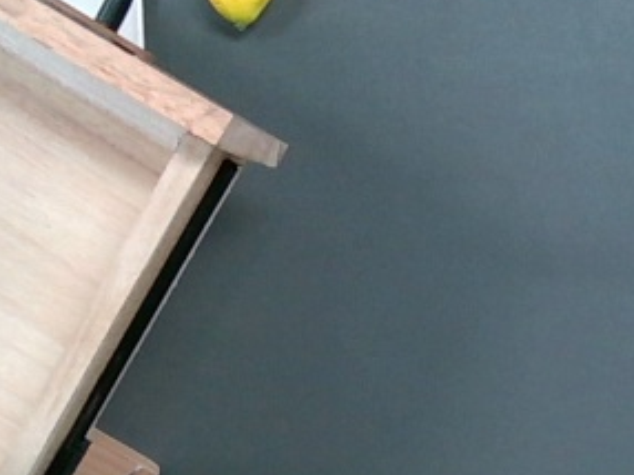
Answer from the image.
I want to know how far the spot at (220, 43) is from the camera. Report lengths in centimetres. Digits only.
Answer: 65.4
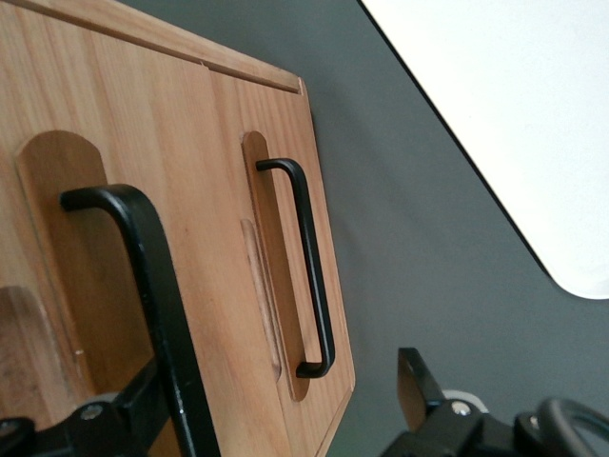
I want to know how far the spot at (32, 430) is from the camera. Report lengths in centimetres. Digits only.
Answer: 9.5
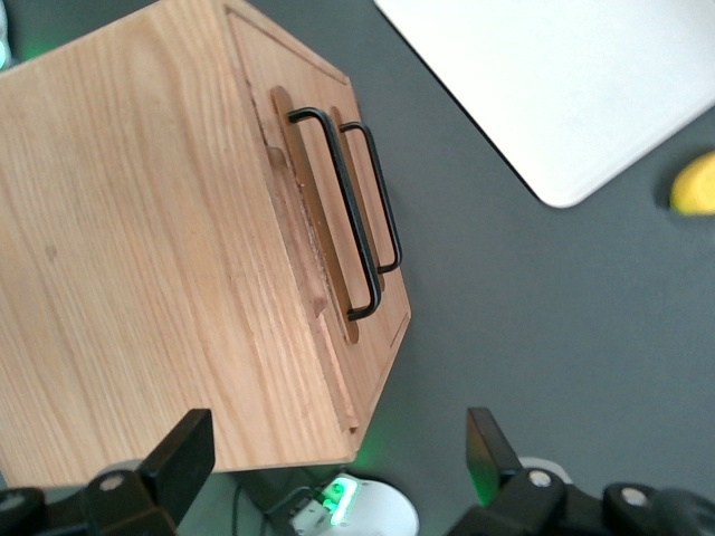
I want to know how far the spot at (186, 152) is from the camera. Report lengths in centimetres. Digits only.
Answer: 28.9
